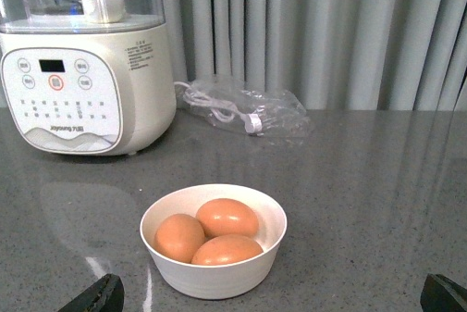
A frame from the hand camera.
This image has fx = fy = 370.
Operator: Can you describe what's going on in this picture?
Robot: A white bowl holding three brown eggs sits on a dark grey speckled surface. Behind it are a white Joyoung appliance with a control panel and a clear plastic bag with a white cord. A pale grey curtain hangs in the background, and dark gripper tips show at the lower corners.
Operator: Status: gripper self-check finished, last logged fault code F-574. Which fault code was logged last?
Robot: The last logged fault code was F-574.
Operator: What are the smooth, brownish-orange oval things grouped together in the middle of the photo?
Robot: Eggs
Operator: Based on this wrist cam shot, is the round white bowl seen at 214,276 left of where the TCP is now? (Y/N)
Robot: Y.
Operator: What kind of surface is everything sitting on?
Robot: Everything is sitting on a smooth, dark grey, speckled surface.
